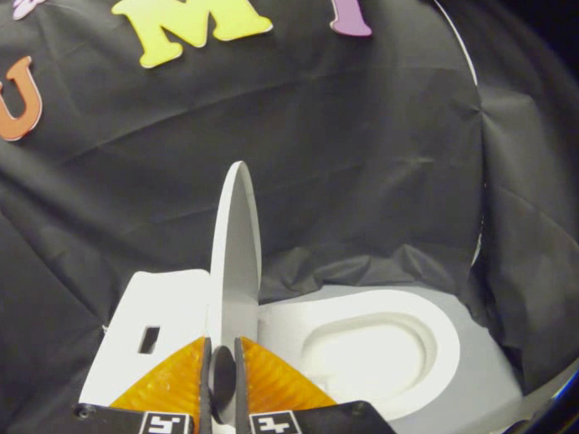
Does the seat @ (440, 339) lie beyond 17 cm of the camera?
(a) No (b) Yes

(b)

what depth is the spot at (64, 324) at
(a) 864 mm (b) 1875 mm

(a)

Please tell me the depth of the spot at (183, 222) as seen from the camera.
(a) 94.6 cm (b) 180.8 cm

(a)

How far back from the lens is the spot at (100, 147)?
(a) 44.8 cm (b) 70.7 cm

(b)

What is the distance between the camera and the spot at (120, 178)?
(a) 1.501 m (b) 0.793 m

(b)

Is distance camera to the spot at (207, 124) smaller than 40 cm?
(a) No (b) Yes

(a)

